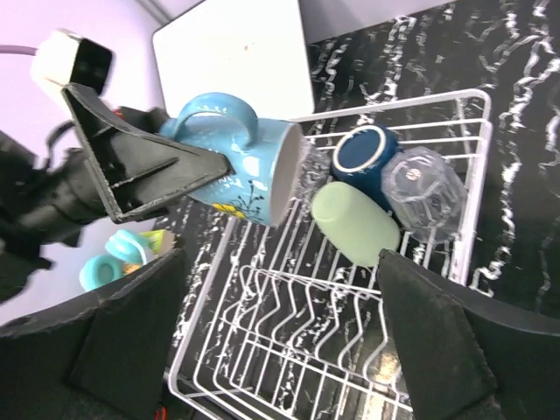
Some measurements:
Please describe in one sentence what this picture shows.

A robotic gripper on the left holds a light blue mug beside a white wire dish rack containing several cups, on a black marbled surface, while dark gripper fingers are visible along the bottom edge.

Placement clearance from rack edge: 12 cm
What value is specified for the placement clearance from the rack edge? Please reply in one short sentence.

The specified placement clearance is 12 cm.

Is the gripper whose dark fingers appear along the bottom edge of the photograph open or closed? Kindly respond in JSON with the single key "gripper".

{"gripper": "open"}

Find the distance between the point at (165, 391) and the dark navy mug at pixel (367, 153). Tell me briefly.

Just about 19.5 inches.

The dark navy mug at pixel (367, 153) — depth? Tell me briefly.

The camera is 16.1 inches from the dark navy mug at pixel (367, 153).

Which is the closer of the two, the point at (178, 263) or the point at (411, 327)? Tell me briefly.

The point at (411, 327) is closer.

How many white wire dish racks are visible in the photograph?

One dish rack

